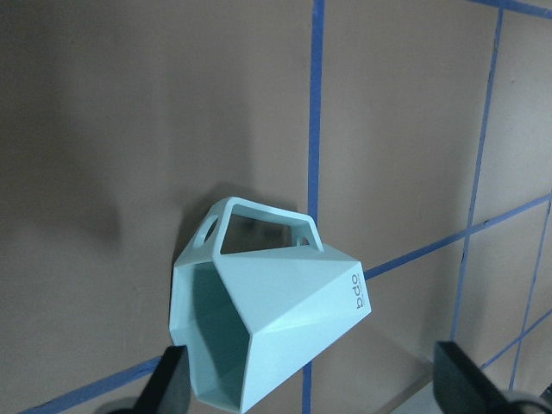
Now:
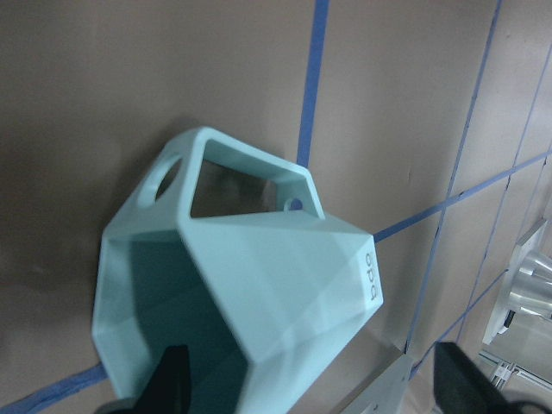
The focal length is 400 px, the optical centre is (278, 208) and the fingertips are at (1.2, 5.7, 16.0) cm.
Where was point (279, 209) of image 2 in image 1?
[293, 244]
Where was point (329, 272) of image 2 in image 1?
[315, 286]
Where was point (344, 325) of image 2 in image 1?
[330, 323]
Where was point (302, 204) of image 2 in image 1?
[308, 241]
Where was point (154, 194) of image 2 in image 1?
[203, 239]
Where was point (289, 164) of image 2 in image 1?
[295, 214]
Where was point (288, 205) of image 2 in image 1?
[299, 242]
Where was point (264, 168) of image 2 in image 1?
[278, 218]
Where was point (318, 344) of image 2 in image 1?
[305, 332]
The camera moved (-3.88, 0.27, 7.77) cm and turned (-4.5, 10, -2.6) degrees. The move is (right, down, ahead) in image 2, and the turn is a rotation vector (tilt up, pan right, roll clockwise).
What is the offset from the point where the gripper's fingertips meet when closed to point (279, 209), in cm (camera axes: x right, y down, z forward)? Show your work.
Match in image 1: (293, 244)
Lens distortion: small
Corrected for the turn = (293, 244) rotated by (4.5, -10, 2.6) degrees = (222, 212)
Disparity in x = 222 - 279 = -57 px
Pixels from centre = 222 - 278 = -56 px
Depth = (focal length × move right - pixels from centre × move ahead) / disparity = (400 × (-3.88) - (-56) × 7.77) / (-57) = (-1552 - (-435.12)) / (-57) = -1116.88 / (-57) = 19.6 cm
Right of the camera = (x - centre x) × depth / focal length = (279 - 278) × 19.6 / 400 = 0.0 cm
Down from the camera = (y - centre y) × depth / focal length = (209 - 208) × 19.6 / 400 = 0.0 cm
Offset = (right, down, depth) - fingertips = (0.0, 0.0, 19.6) - (1.2, 5.7, 16.0) = (-1.2, -5.7, 3.6) cm
Between the fingers? no
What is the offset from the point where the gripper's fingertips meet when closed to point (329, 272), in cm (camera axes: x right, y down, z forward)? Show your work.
Match in image 1: (315, 286)
Lens distortion: small
Corrected for the turn = (315, 286) rotated by (4.5, -10, 2.6) degrees = (242, 254)
Disparity in x = 242 - 329 = -87 px
Pixels from centre = 242 - 278 = -36 px
Depth = (focal length × move right - pixels from centre × move ahead) / disparity = (400 × (-3.88) - (-36) × 7.77) / (-87) = (-1552 - (-279.72)) / (-87) = -1272.28 / (-87) = 14.6 cm
Right of the camera = (x - centre x) × depth / focal length = (329 - 278) × 14.6 / 400 = 1.9 cm
Down from the camera = (y - centre y) × depth / focal length = (272 - 208) × 14.6 / 400 = 2.3 cm
Offset = (right, down, depth) - fingertips = (1.9, 2.3, 14.6) - (1.2, 5.7, 16.0) = (0.7, -3.4, -1.4) cm
Between the fingers? no
